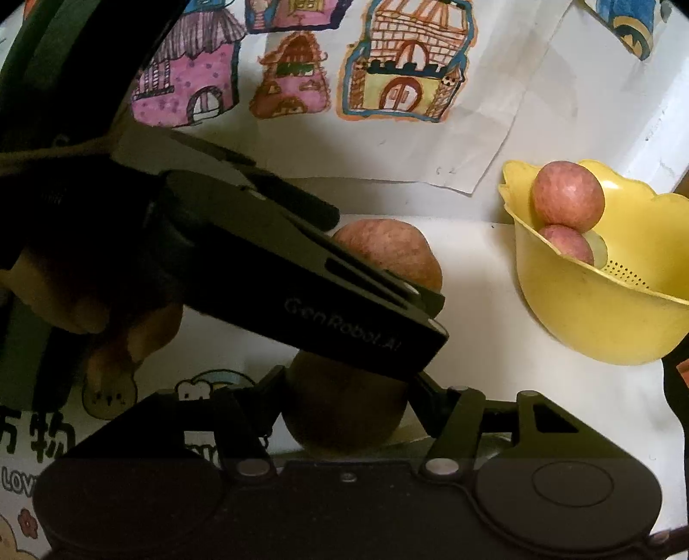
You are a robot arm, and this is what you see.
The brownish fruit @ (345, 409) — depth? Round it.
4 inches.
From the camera, how far is the spot at pixel (226, 399)?
A. 3 inches
B. 7 inches
C. 16 inches
A
Along the viewing direction, how far away is the spot at pixel (473, 345)?
A. 15 inches
B. 8 inches
C. 26 inches
B
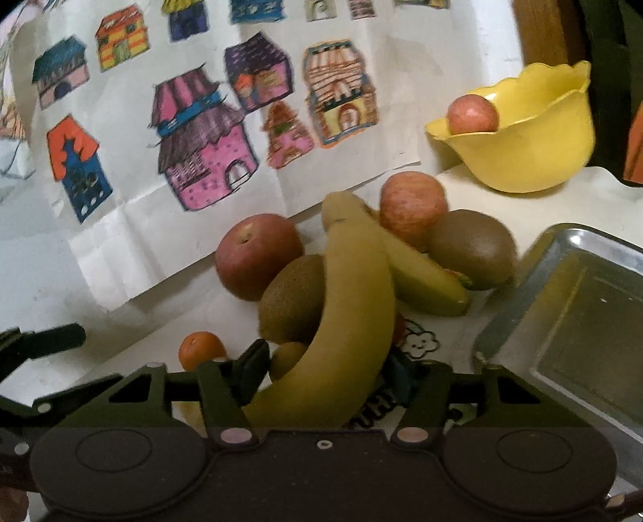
The spot at pixel (138, 329) — depth?
A. 9 inches
B. 5 inches
A
From the camera, how far is the big banana @ (345, 321)?
A. 19 inches
B. 5 inches
C. 10 inches
B
Along the viewing direction, how far away is the spot at pixel (247, 65)?
A. 5 inches
B. 7 inches
C. 3 inches
B
